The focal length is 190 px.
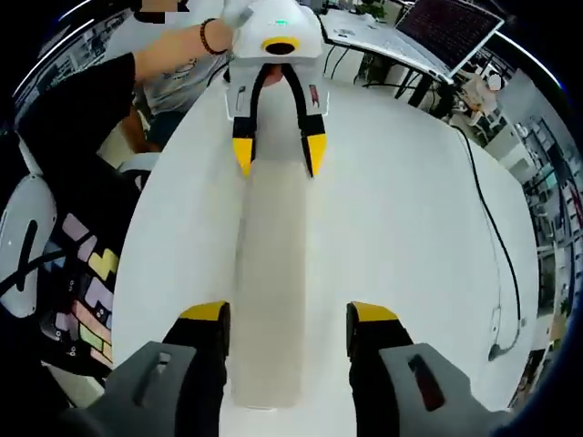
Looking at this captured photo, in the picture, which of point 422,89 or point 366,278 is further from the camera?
point 422,89

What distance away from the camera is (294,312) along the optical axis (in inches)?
6.22

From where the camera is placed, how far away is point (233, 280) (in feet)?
0.546

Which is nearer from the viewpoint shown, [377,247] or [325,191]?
[377,247]

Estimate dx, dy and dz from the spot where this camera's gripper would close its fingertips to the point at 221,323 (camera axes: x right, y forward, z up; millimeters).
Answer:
(-44, -48, 4)

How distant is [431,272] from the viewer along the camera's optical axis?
0.182m

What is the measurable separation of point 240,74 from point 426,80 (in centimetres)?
53.8

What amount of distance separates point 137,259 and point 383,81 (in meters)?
2.448

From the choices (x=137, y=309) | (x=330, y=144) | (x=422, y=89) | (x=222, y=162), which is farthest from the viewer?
(x=422, y=89)

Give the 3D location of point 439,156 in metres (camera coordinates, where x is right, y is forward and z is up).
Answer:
(0.281, 0.265, 0.116)

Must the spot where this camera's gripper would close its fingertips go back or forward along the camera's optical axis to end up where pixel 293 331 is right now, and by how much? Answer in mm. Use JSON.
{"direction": "forward", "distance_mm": 23}

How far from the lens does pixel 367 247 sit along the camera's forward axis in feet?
0.619

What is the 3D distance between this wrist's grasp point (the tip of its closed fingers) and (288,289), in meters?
0.041

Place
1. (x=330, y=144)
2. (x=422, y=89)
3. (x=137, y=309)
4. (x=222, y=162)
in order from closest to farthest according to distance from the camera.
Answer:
1. (x=137, y=309)
2. (x=222, y=162)
3. (x=330, y=144)
4. (x=422, y=89)

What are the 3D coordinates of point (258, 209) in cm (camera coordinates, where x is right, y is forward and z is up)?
(-3.1, 19.3, 0.9)

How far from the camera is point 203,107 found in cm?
25.6

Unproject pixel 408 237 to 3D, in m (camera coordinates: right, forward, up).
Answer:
(0.141, 0.196, -0.022)

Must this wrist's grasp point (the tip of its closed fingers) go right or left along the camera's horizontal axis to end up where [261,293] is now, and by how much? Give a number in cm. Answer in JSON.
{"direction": "left", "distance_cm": 3.6}

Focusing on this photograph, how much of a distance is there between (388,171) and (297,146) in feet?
0.416

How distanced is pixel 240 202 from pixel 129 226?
148mm

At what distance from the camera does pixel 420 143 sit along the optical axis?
0.269m

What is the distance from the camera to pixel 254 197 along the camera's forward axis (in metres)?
0.198

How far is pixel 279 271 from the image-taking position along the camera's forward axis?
17.1 cm

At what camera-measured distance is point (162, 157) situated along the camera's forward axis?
0.215 meters

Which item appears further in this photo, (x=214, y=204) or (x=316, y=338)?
(x=214, y=204)

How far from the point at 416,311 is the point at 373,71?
2.407m

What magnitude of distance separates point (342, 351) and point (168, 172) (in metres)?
0.283
